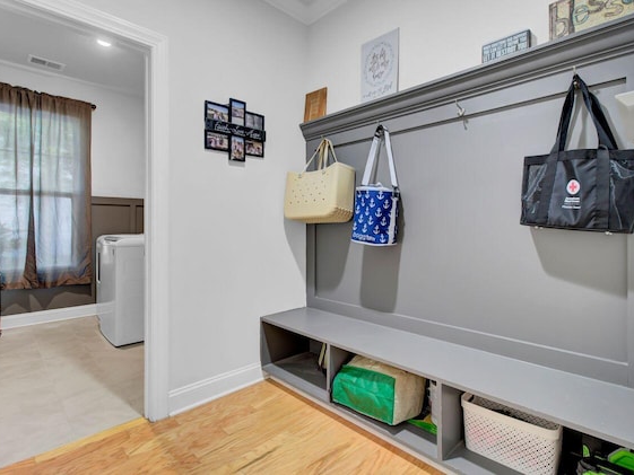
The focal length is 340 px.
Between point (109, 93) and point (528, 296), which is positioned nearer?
point (528, 296)

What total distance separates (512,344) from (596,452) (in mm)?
451

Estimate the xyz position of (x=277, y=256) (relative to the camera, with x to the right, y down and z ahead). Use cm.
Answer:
(-28, 14, 241)

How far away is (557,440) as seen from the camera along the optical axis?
1292 mm

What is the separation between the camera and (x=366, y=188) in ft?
6.26

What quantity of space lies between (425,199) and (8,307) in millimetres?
4126

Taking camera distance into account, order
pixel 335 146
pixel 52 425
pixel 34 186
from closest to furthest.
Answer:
pixel 52 425
pixel 335 146
pixel 34 186

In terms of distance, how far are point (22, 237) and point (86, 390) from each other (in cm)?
219

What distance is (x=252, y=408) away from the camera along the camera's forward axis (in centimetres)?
196

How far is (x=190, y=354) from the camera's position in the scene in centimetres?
196

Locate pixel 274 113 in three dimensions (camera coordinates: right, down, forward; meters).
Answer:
(-0.30, -0.86, 2.36)

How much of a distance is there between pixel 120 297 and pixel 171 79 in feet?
6.30

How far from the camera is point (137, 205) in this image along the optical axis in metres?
4.16

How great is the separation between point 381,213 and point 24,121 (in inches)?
148

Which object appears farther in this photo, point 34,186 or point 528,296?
point 34,186

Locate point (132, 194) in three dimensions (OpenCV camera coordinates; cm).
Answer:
(-232, -54, 419)

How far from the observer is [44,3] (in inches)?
57.8

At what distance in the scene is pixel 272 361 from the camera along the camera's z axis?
2.36 meters

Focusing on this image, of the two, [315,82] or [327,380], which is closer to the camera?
[327,380]

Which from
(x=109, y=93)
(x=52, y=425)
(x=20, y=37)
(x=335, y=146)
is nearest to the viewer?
(x=52, y=425)

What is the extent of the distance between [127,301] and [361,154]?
2312 millimetres

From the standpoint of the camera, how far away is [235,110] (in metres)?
2.13

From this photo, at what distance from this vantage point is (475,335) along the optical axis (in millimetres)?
1737
